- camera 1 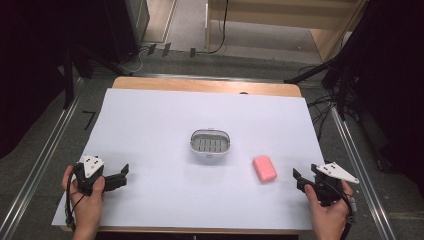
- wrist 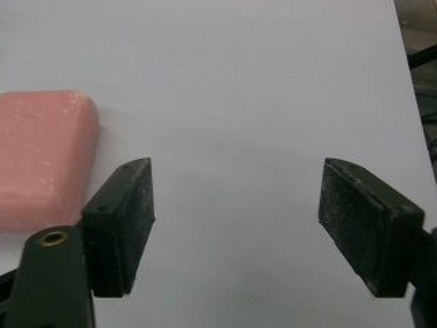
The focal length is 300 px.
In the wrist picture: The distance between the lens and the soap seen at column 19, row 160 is 5.2 inches.
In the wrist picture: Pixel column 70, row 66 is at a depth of 8.6 inches.
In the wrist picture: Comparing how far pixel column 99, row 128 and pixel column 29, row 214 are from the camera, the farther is pixel column 99, row 128.
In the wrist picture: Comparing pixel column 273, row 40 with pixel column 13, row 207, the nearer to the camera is pixel column 13, row 207.
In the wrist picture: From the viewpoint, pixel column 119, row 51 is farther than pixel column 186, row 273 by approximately 3.7 inches.
